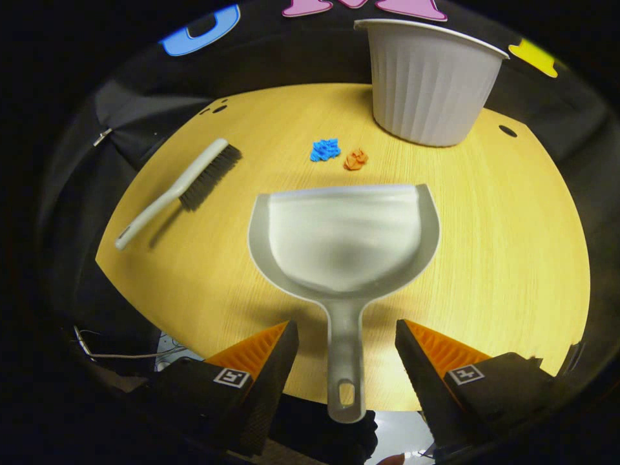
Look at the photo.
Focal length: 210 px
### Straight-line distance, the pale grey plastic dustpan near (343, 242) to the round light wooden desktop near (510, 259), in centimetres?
Somewhere around 22.3 centimetres.

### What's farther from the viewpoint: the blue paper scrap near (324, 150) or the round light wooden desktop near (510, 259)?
Looks like the blue paper scrap.

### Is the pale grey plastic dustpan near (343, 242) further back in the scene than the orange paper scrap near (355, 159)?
No

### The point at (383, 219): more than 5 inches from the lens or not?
Yes

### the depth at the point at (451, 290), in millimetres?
About 176 millimetres.

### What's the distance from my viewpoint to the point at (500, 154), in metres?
I'd estimate 0.241 metres.

